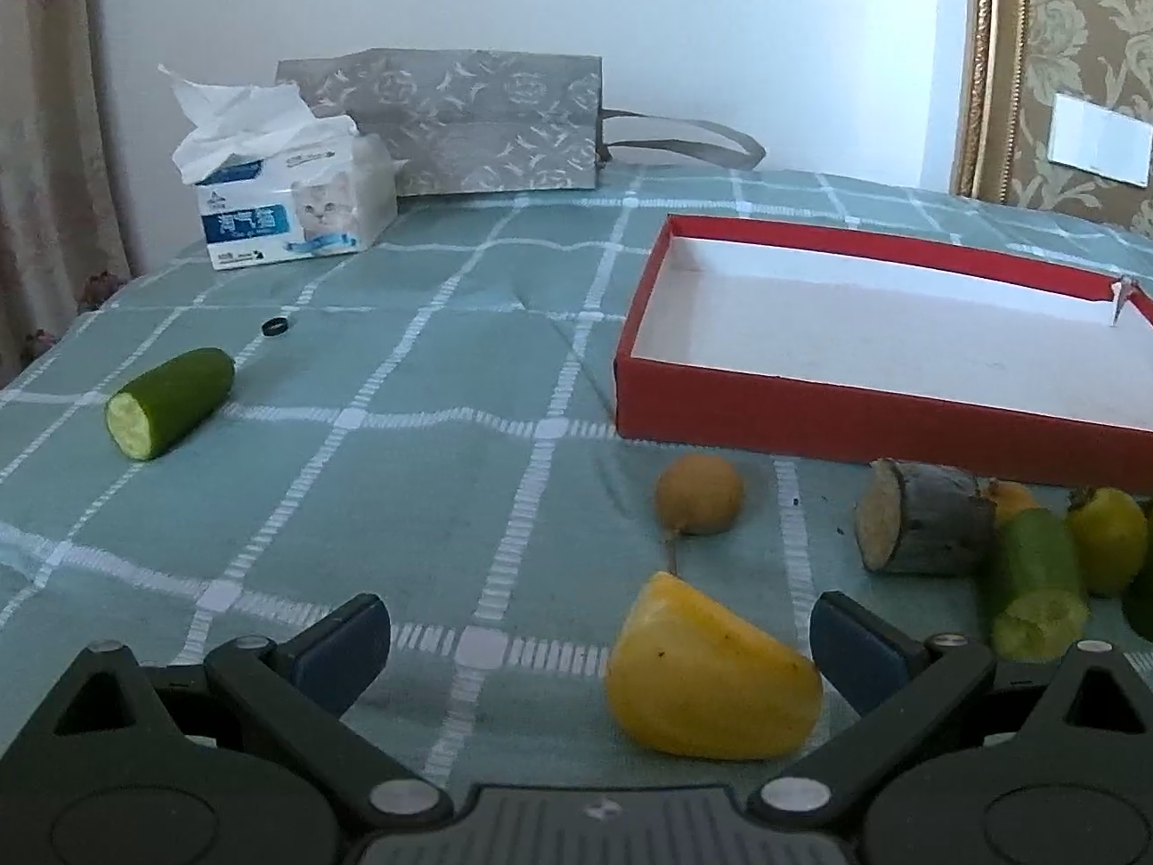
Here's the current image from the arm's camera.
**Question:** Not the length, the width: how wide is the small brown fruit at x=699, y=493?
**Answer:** 2.8 cm

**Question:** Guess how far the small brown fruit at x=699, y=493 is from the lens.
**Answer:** 20.4 cm

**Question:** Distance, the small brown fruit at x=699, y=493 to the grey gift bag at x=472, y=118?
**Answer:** 43.9 cm

